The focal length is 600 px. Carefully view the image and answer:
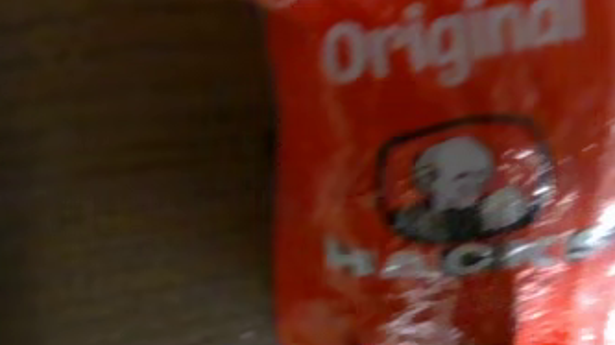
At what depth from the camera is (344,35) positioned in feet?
0.229

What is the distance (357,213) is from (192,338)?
0.035 m

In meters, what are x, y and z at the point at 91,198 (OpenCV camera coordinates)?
(-0.027, 0.003, 0.084)

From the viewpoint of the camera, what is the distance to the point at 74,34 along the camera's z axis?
7.7cm

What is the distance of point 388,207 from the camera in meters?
0.076

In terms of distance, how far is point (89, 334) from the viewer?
9.0 cm

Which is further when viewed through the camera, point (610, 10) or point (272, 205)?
point (272, 205)

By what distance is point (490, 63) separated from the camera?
2.73 inches

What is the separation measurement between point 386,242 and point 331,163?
0.042ft

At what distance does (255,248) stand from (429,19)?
42mm

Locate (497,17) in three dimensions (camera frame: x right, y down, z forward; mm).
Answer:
(22, -18, 68)

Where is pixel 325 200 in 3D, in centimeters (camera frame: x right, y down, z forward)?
(0.3, 0.3, 7.7)

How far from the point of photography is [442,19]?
68 mm

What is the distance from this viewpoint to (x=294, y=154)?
7.7cm

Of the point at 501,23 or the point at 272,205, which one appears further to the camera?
the point at 272,205

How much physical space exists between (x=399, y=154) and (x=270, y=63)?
2.1 cm

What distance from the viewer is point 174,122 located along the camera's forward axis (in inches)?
3.24

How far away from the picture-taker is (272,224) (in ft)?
0.294
